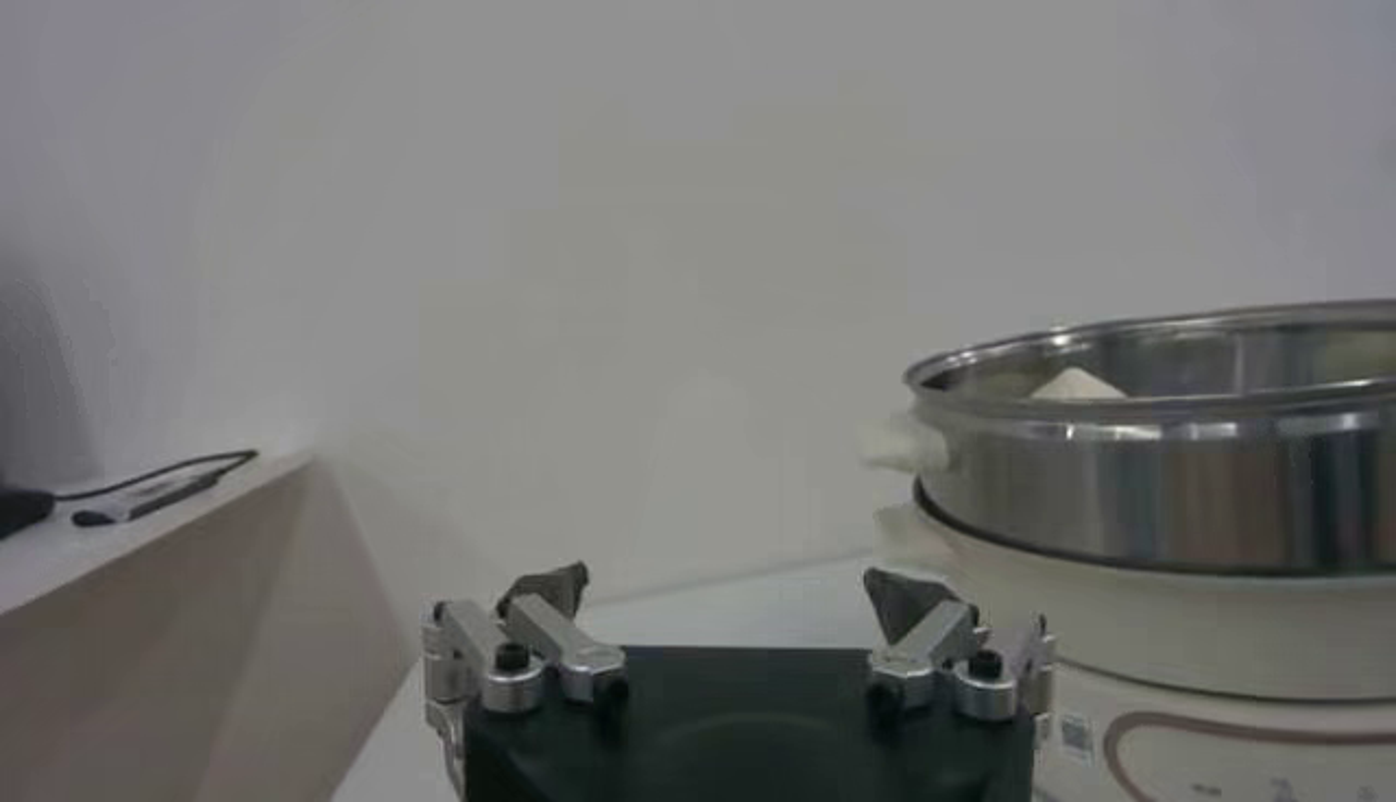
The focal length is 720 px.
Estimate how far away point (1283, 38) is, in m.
0.655
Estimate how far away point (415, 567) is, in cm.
70.5
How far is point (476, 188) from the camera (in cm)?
64.5
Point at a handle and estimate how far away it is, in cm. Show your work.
Location: (904, 447)
Edges: (860, 443), (945, 443)
Apparent size = 945 - 860 = 85 px
Real size ≈ 4.7 cm
Distance = focal length · real size / apparent size = 720 · 4.7 / 85 = 39.8 cm
